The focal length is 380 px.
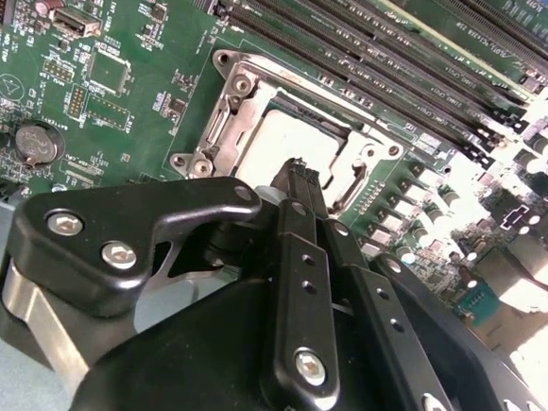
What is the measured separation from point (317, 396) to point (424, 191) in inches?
6.16

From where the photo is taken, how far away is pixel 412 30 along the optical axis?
15.9cm

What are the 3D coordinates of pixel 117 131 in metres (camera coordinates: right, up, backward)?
(-0.078, 0.037, -0.185)

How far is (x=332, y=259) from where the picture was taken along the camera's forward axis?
0.371 feet

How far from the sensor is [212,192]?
4.26 inches

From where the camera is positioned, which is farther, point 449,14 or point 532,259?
point 532,259

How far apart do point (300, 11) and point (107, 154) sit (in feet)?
0.384

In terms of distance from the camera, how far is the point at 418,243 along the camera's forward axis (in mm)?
219

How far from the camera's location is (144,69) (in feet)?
0.557

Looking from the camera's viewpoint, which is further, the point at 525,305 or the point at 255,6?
the point at 525,305

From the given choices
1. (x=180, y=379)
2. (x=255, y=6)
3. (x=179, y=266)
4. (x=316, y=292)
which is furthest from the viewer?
(x=255, y=6)

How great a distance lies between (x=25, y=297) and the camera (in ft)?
0.235

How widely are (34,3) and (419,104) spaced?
0.176m

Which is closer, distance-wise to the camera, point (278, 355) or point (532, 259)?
point (278, 355)

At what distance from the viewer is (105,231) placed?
0.248 feet

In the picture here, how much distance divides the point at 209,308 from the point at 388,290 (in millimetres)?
48

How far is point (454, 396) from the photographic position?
90 mm

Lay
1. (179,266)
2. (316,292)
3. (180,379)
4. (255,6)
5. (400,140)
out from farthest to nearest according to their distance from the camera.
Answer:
(400,140) → (255,6) → (179,266) → (316,292) → (180,379)

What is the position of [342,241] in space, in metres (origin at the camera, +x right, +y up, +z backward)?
(0.022, -0.012, -0.122)

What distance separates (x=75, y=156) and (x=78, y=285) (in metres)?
0.147

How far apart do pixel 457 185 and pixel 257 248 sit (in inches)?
5.35

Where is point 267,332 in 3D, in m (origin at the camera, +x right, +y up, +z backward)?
(-0.001, -0.025, -0.073)

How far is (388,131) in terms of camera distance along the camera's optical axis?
0.606 ft
